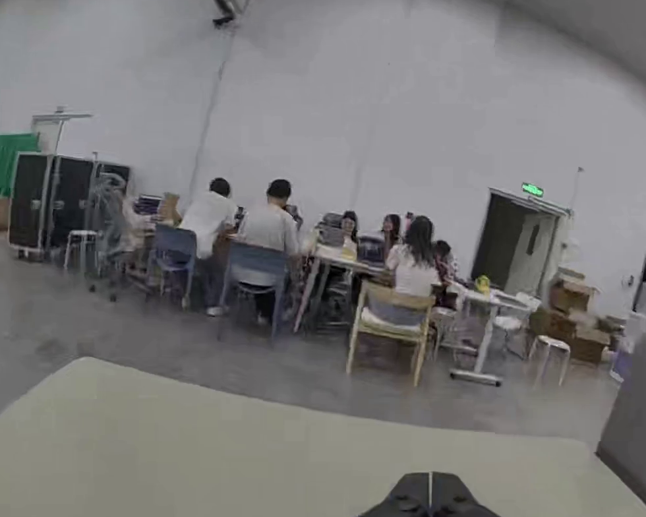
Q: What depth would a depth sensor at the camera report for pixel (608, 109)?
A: 531 cm
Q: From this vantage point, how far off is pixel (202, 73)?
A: 573 cm
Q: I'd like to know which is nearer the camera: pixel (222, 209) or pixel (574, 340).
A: Pixel (222, 209)
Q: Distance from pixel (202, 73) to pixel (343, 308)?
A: 451 cm
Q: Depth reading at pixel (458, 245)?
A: 578 cm
